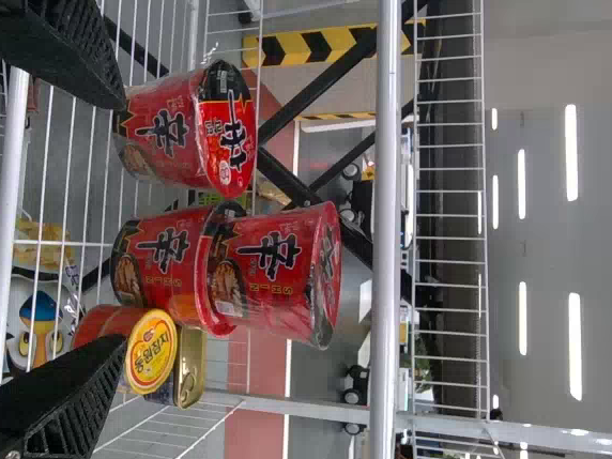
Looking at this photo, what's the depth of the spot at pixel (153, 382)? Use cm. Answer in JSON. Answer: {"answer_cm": 38.7}
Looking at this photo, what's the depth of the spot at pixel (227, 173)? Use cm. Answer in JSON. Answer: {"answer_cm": 44.2}
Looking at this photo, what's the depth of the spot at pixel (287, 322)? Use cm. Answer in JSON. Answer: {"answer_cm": 37.8}
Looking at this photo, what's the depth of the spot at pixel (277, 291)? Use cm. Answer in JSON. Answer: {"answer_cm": 36.7}
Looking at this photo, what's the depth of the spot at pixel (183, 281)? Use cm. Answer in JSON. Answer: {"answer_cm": 38.4}
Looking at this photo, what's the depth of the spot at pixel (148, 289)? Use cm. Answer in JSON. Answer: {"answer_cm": 39.8}
